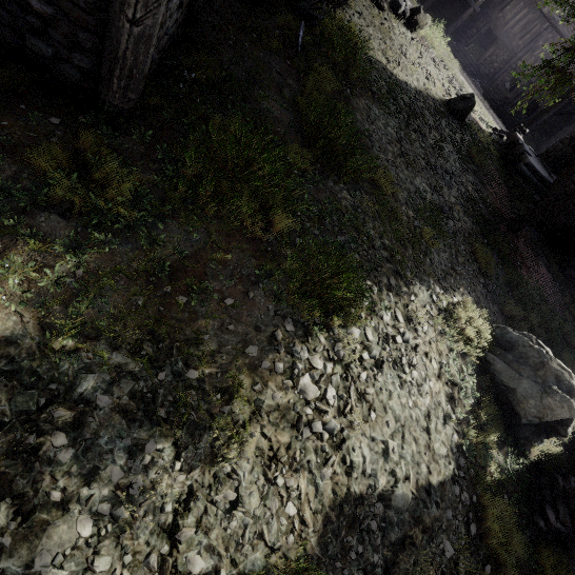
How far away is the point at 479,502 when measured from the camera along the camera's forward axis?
18.2 feet

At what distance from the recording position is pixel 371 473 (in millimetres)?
4483

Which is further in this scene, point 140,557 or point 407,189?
point 407,189

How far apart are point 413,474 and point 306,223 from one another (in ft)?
13.1

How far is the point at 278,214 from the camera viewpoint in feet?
15.8

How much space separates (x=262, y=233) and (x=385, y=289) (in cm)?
277

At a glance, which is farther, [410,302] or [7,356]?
[410,302]

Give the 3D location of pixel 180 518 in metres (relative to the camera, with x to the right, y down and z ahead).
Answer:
(-1.01, 2.17, 3.22)

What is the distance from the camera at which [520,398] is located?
660 cm

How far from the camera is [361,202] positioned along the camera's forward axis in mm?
6948

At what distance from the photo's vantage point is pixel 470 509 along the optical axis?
17.6 ft

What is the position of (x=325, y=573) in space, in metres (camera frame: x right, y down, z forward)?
(0.41, 3.11, 3.77)

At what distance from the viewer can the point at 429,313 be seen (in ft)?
21.8

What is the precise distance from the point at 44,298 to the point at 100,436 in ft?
4.84

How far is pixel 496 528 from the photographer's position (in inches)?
209

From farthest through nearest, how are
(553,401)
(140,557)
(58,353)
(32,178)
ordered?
(553,401)
(32,178)
(58,353)
(140,557)

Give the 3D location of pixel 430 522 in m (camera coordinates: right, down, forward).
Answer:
(1.92, 3.17, 4.67)

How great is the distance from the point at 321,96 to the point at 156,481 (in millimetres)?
7980

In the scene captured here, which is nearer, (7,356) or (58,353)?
(7,356)

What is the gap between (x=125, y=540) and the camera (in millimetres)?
2933

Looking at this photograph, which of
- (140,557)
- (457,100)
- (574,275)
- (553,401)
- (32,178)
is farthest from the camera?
(574,275)

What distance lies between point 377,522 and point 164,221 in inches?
182

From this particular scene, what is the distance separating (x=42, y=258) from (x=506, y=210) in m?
15.3
